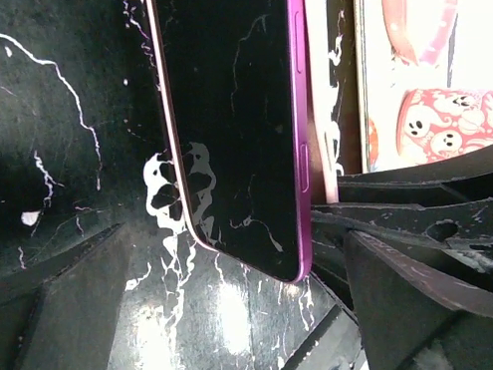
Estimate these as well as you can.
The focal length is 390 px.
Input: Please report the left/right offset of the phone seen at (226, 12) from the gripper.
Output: 0.4 cm left
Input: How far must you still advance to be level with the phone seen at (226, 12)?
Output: 4.4 cm
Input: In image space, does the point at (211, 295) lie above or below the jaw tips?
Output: below
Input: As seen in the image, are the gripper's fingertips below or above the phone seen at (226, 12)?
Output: below
